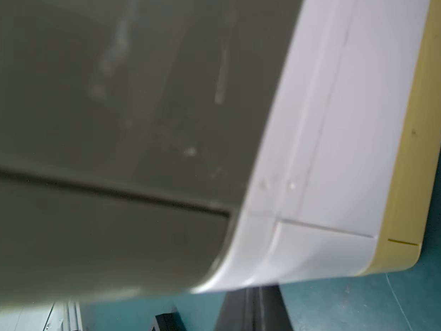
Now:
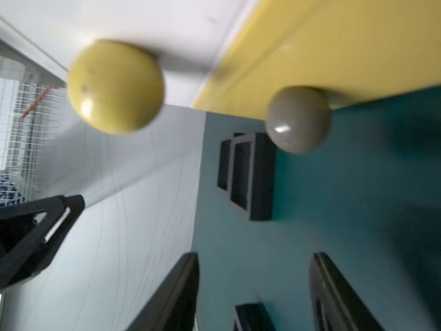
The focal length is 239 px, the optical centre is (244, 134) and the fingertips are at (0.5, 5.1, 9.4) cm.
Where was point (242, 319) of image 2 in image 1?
[159, 326]
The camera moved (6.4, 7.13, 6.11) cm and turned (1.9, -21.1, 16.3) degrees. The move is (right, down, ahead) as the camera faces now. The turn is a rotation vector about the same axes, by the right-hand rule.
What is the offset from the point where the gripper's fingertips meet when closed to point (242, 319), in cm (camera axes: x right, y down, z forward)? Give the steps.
Match in image 1: (159, 326)
Lens distortion: small
With the camera's turn undone = (159, 326) rotated by (-1.9, 21.1, -16.3) degrees = (306, 339)
Shift in x = 306 - 242 = 64 px
Pixels from centre = 306 - 244 = 62 px
Depth = (focal length · move right - pixels from centre · move ahead) / shift = (239 · 6.4 - 62 · 6.11) / 64 = (1529.6 - 378.82) / 64 = 1150.78 / 64 = 18.0 cm
Right of the camera ≈ -0.1 cm
Down from the camera ≈ 13.0 cm
From the fingertips = (right, down, depth) - fingertips = (-0.1, 13.0, 18.0) - (0.5, 5.1, 9.4) = (-0.6, 7.9, 8.6) cm
If I closed now, would that point be between the fingertips? no
